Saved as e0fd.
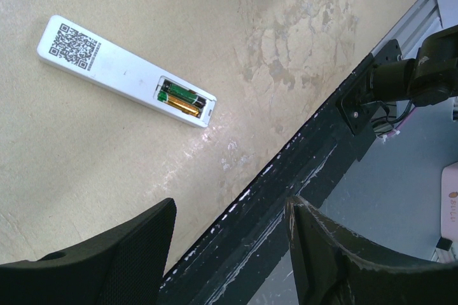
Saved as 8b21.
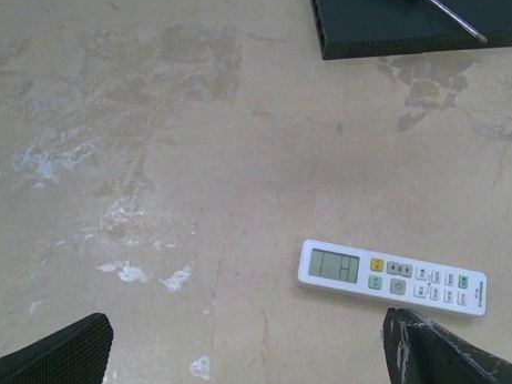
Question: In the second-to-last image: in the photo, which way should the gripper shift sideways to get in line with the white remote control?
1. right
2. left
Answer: 2.

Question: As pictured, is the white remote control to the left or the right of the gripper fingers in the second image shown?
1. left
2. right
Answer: 2.

